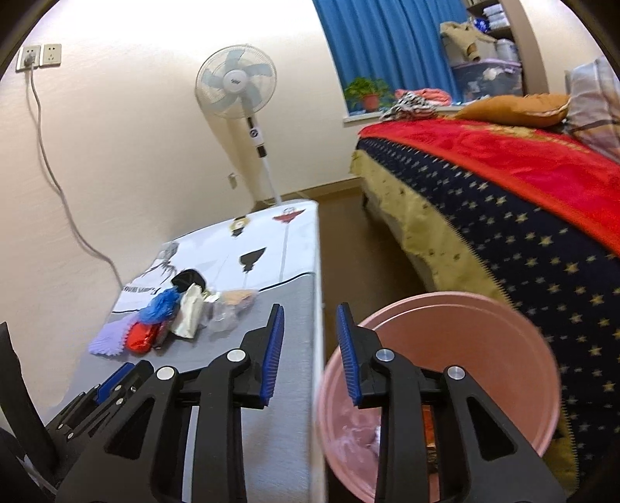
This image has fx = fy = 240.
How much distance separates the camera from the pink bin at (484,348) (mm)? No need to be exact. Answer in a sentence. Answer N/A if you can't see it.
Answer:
The camera is separated from the pink bin at (484,348) by 227 millimetres.
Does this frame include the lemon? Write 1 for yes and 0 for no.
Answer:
0
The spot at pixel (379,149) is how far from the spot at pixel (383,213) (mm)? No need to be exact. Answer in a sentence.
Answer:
As the crow flies, the spot at pixel (383,213) to the spot at pixel (379,149) is 230 millimetres.
